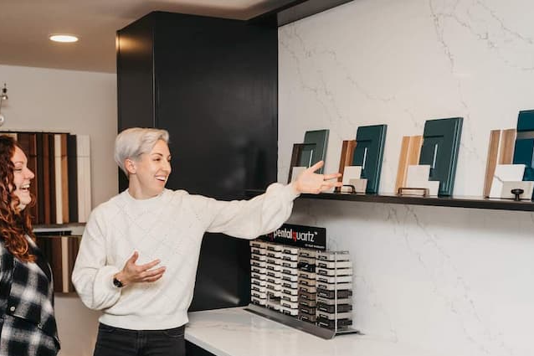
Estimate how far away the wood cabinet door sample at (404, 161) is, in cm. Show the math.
Opposite edges: (407, 135), (397, 193)
Real span ≈ 21.0 cm
Span in the image = √((407 − 397)² + (193 − 135)²) = 59 px
Focal length ≈ 720 px
Distance from the camera = focal length × real span ÷ span in the image = 720 × 21.0 ÷ 59 = 256.3 cm
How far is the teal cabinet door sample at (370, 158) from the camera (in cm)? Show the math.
Opposite edges: (376, 124), (367, 193)
Real span ≈ 26.8 cm
Span in the image = √((376 − 367)² + (193 − 124)²) = 70 px
Distance from the camera = focal length × real span ÷ span in the image = 720 × 26.8 ÷ 70 = 275.7 cm
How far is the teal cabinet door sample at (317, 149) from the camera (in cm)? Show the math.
Opposite edges: (311, 130), (311, 165)
Real span ≈ 15.5 cm
Span in the image = 165 − 130 = 35 px
Distance from the camera = focal length × real span ÷ span in the image = 720 × 15.5 ÷ 35 = 318.9 cm
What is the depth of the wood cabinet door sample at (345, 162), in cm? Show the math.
Opposite edges: (348, 139), (342, 181)
Real span ≈ 17.0 cm
Span in the image = √((348 − 342)² + (181 − 139)²) = 42 px
Distance from the camera = focal length × real span ÷ span in the image = 720 × 17.0 ÷ 42 = 291.4 cm
